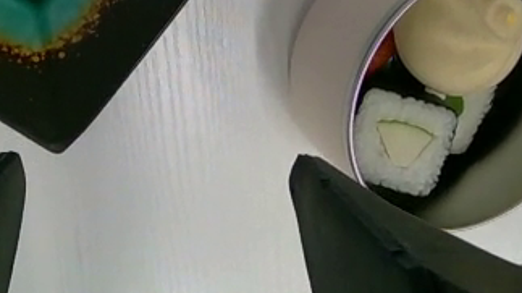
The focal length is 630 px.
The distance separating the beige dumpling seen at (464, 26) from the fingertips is 6.1 in.
